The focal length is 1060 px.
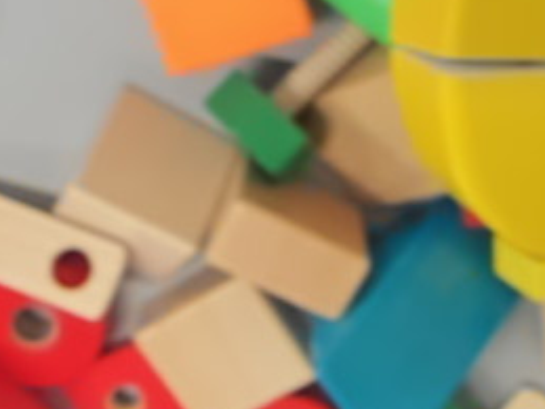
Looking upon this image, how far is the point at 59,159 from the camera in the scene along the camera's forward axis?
347mm

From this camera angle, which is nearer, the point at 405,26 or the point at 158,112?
the point at 405,26

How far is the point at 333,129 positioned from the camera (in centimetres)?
33.0

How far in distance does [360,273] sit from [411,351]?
0.105 feet

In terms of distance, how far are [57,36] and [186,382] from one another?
12.0 cm

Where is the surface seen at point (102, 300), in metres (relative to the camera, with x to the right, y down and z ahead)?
(-0.054, 0.030, 0.341)

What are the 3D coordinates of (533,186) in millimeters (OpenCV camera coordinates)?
(66, -5, 270)

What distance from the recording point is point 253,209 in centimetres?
30.8

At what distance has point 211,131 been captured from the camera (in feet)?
1.129

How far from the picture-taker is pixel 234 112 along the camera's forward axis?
0.312m

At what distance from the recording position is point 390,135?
0.317m

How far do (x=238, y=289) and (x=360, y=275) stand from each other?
0.047 m

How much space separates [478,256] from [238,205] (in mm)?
86

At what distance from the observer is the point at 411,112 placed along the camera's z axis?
10.98 inches

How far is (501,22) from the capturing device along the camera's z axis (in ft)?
0.828

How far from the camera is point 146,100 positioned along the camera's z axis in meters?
0.337

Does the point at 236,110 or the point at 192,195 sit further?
the point at 192,195

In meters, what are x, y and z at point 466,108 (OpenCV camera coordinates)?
(0.047, -0.023, 0.255)

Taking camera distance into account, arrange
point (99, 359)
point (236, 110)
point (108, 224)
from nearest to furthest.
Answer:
point (236, 110) < point (108, 224) < point (99, 359)

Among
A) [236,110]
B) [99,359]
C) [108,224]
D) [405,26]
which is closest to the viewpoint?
[405,26]

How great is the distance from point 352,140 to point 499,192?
72 mm

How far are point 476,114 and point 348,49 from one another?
0.072 meters

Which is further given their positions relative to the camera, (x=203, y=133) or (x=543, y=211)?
(x=203, y=133)
